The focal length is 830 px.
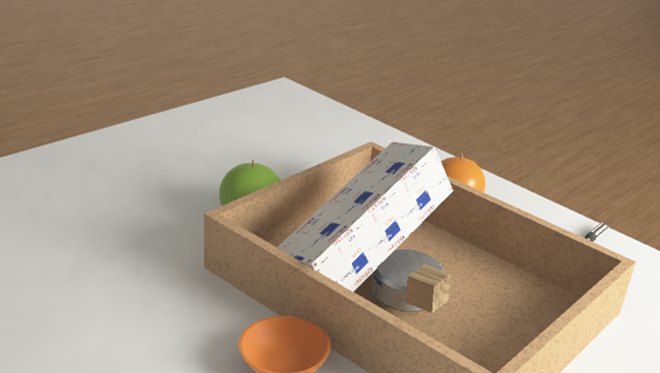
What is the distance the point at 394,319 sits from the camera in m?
0.81

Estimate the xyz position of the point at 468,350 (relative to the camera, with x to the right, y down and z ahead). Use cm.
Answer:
(15.0, 17.8, 89.3)

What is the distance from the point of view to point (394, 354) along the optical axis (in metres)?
0.82

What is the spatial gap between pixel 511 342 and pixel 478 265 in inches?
5.91

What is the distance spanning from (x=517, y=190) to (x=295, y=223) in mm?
358

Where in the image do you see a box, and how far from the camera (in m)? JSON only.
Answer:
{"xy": [371, 215], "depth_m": 0.920}

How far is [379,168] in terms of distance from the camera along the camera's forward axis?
3.223ft

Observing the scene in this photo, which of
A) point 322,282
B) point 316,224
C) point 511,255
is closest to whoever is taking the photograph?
point 322,282

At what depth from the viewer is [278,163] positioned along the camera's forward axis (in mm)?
1245

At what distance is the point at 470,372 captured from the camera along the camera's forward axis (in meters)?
0.76

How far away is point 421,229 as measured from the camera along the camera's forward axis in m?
1.11

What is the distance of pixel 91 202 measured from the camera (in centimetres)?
111.0

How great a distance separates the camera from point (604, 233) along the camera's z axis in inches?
44.80

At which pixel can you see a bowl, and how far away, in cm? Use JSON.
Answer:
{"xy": [285, 347], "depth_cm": 87.4}

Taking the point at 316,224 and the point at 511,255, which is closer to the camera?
the point at 316,224

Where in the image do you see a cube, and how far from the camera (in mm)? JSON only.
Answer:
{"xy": [428, 288], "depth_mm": 878}

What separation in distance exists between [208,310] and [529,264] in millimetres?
400

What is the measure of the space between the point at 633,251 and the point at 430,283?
1.246 ft

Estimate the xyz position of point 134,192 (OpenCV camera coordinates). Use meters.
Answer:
(-0.263, 0.009, 1.139)
